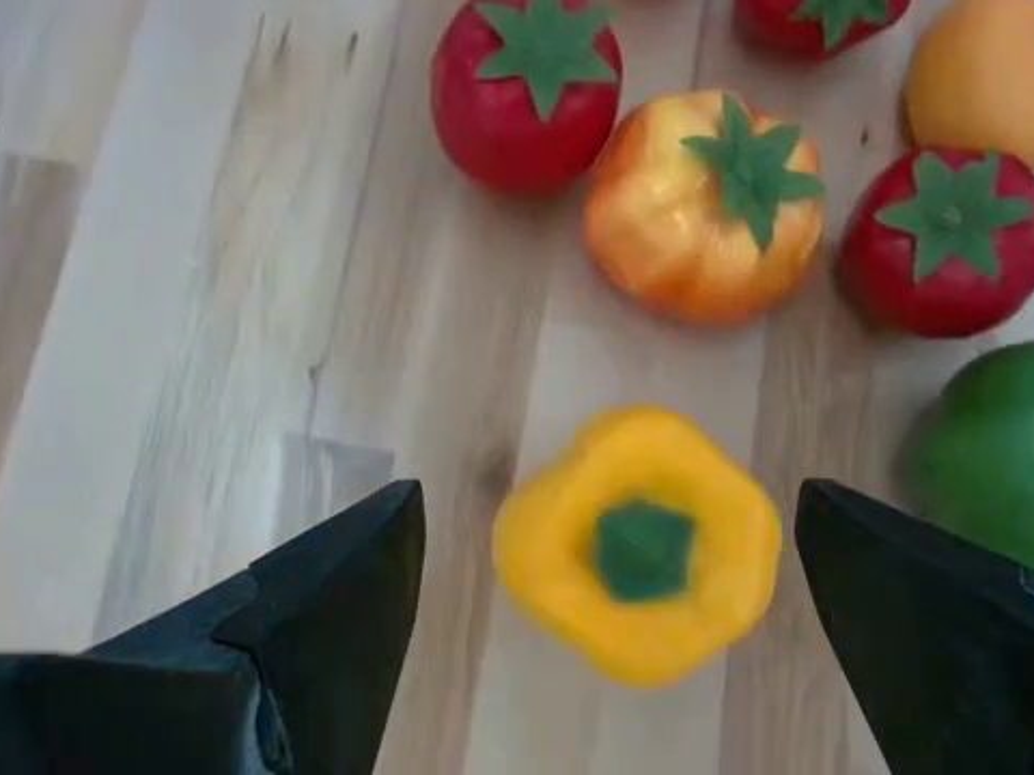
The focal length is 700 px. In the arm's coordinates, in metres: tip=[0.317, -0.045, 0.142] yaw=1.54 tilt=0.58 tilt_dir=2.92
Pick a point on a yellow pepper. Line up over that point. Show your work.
Yellow pepper: pixel (638, 530)
Spot straight below the gripper: (552, 530)
Offset right in the picture ≈ 0.022 m
Offset up in the picture ≈ 0.000 m
Picture right, in the arm's axes = (cos(yaw), sin(yaw)) = (cos(1.54), sin(1.54)) = (0.031, 1.000)
Picture up, in the arm's axes = (-sin(yaw), cos(yaw)) = (-1.000, 0.031)
Move = offset right * picture right + offset up * picture up = 0.022 * (0.031, 1.000) + 0.000 * (-1.000, 0.031) = (0.001, 0.022) m
New position = tip + move = (0.317, -0.045) + (0.001, 0.022) = (0.318, -0.023) m
Length of the move = sqrt(0.001^2 + 0.022^2) = 0.022 m
Already lined up (within 0.02 m)? 0.022 >= 0.02, so no
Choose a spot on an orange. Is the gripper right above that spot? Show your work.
Orange: pixel (998, 72)
Spot straight below the gripper: (552, 530)
Offset right in the picture ≈ 0.165 m
Offset up in the picture ≈ 0.163 m
Picture right, in the arm's axes = (cos(yaw), sin(yaw)) = (cos(1.54), sin(1.54)) = (0.031, 1.000)
Picture up, in the arm's axes = (-sin(yaw), cos(yaw)) = (-1.000, 0.031)
Move = offset right * picture right + offset up * picture up = 0.165 * (0.031, 1.000) + 0.163 * (-1.000, 0.031) = (-0.158, 0.170) m
New position = tip + move = (0.317, -0.045) + (-0.158, 0.170) = (0.159, 0.125) m
Length of the move = sqrt((-0.158)^2 + 0.170^2) = 0.232 m
Lined up (within 0.02 m)? 0.232 >= 0.02, so no
